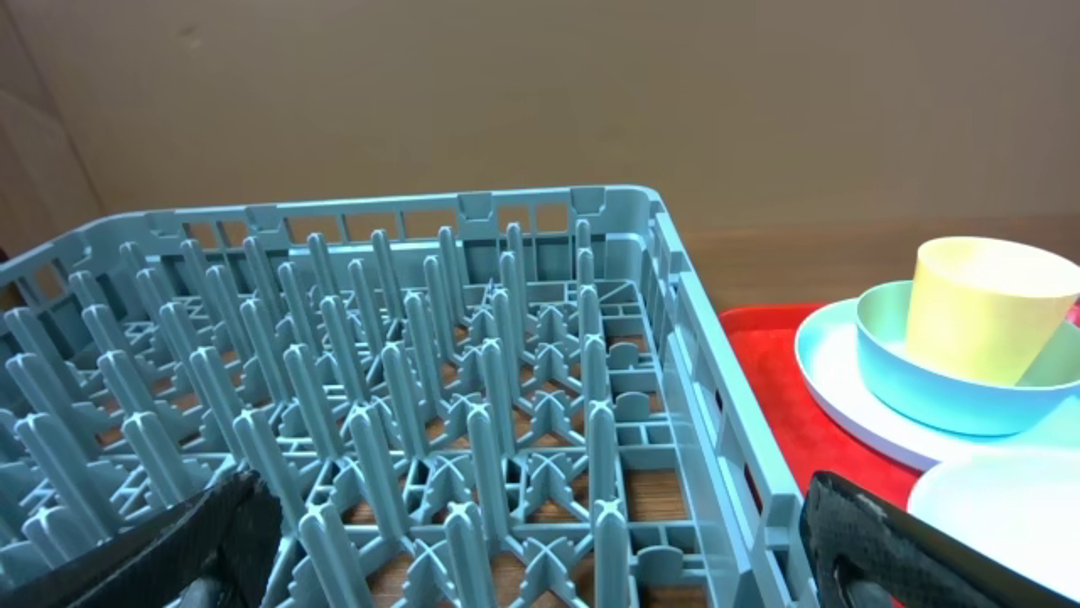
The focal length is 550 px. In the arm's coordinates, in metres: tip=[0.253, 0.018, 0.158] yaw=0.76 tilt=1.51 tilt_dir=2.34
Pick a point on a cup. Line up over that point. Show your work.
Cup: pixel (993, 308)
Spot straight below the gripper: below the picture
Gap right in the picture ≈ 0.239 m
Gap up in the picture ≈ 0.188 m
Picture right, in the arm's axes = (cos(yaw), sin(yaw)) = (cos(0.76), sin(0.76)) = (0.725, 0.689)
Picture up, in the arm's axes = (-sin(yaw), cos(yaw)) = (-0.689, 0.725)
Move = gap right × picture right + gap up × picture up = 0.239 × (0.725, 0.689) + 0.188 × (-0.689, 0.725) = (0.044, 0.301) m
Goal = tip + move = (0.253, 0.018) + (0.044, 0.301) = (0.297, 0.319) m
Length of the move = √(0.044² + 0.301²) = 0.304 m
Lined up before the move (within 0.02 m)? 0.304 ≥ 0.02, so no
